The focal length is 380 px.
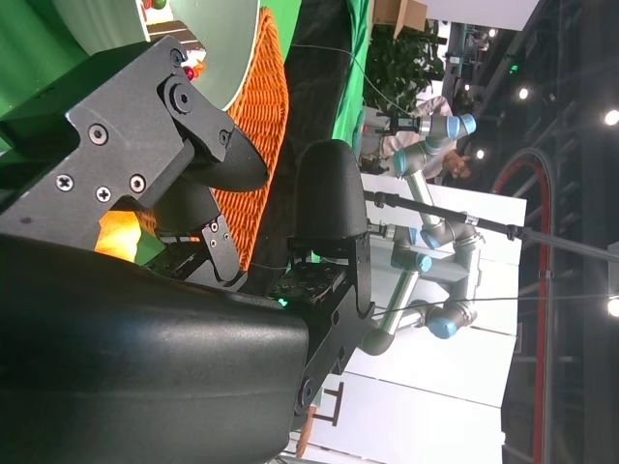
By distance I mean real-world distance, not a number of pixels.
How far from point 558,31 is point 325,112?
4732 mm

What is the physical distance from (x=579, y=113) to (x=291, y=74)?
383.7 cm

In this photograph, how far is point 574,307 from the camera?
3465mm

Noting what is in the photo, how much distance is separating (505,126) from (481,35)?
4.064 ft

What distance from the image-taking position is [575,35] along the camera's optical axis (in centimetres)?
396.6

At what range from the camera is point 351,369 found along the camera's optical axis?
1922 mm

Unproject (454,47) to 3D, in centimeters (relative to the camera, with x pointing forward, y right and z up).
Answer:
(500.8, 188.0, 246.9)

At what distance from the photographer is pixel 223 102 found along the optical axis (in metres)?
0.31

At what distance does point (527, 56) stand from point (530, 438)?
4.48 meters

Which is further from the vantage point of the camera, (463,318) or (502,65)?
(502,65)

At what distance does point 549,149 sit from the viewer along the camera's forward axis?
4.26m

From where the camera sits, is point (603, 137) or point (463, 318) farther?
point (603, 137)

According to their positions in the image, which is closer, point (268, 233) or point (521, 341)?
point (268, 233)

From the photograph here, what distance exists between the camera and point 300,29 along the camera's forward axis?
112.6cm

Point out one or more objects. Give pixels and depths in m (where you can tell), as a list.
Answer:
- basket (258,134): 0.519 m
- bread (125,236)
- bowl (224,43): 0.324 m

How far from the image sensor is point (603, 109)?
337.6 centimetres

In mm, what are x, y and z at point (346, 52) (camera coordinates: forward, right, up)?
(1102, 95, 527)

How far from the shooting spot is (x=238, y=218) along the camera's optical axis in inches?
18.82
